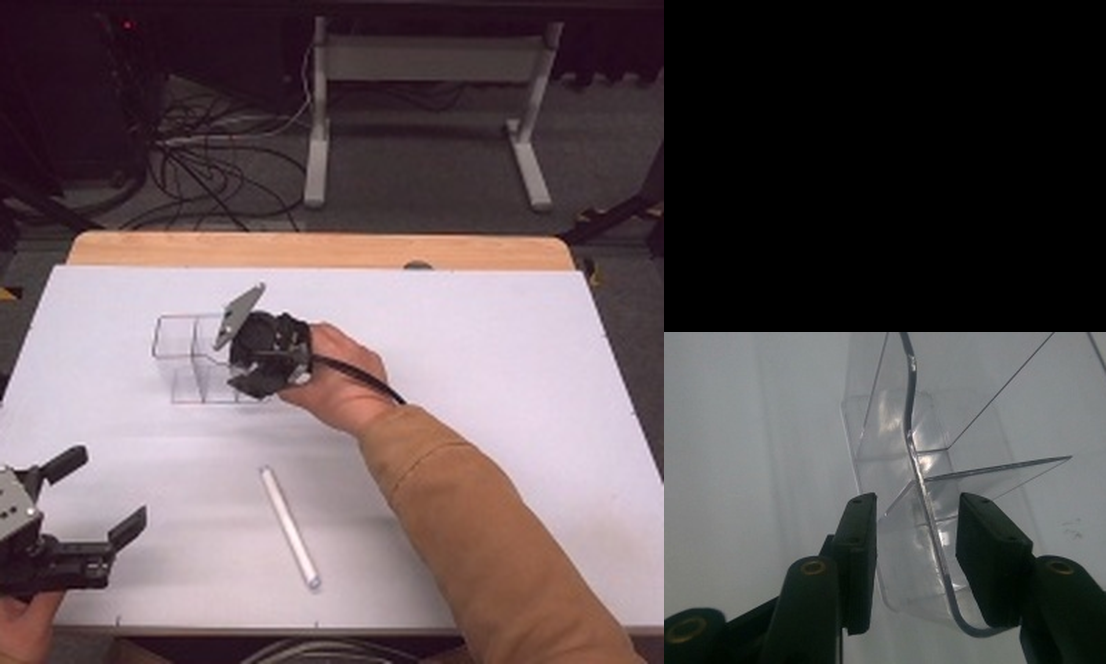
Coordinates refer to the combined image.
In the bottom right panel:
Q: In this image, which is closer: the surface at [1070, 371] or the surface at [670, 444]?
A: the surface at [670, 444]
Q: Is the camera more than 400 mm away from the surface at [717, 400]?
A: no
Q: Tell me how far into the scene the surface at [860, 408] sits, measured from the camera. Measure in mm.
A: about 185 mm
